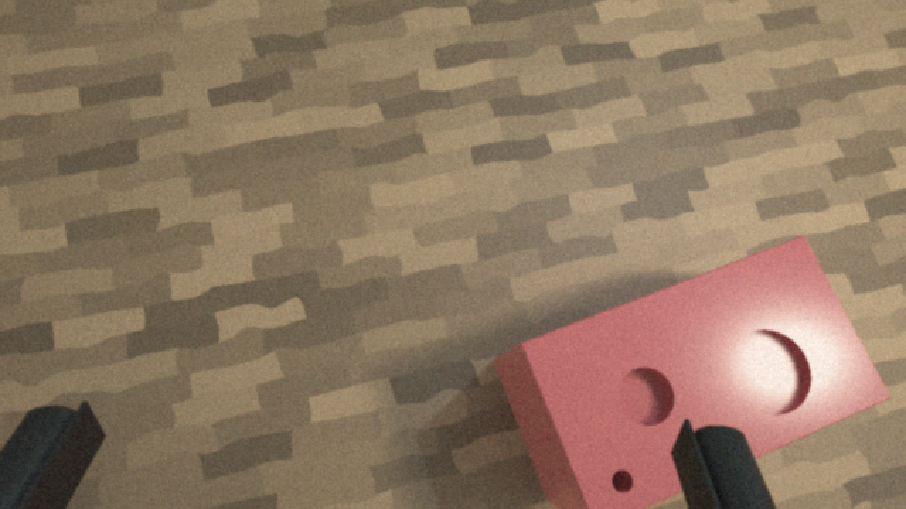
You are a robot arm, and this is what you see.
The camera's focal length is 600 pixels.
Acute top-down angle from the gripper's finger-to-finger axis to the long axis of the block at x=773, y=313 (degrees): 23
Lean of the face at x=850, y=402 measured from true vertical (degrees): 90
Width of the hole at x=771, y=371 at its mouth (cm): 2.9
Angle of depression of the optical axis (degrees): 74
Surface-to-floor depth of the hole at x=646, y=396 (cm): 0.7
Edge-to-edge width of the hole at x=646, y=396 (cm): 1.9
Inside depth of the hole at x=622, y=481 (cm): 1.1
